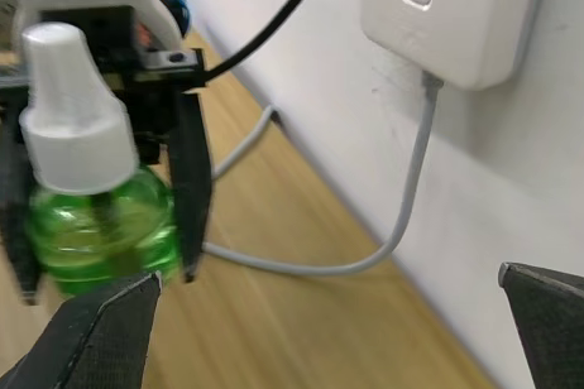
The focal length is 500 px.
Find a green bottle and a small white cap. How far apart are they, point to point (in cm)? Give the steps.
Green bottle: at (101, 225), depth: about 14.4 cm
Small white cap: at (76, 125), depth: about 12.7 cm
Gap in the image plane: about 2.6 cm
Depth gap = 14.4 - 12.7 = 1.7 cm
Distance = sqrt(gap in the image plane^2 + depth gap^2) = sqrt(2.6^2 + 1.7^2) = 3.1 cm
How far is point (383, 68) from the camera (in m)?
0.309
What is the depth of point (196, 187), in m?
0.173
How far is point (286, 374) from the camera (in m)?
0.355
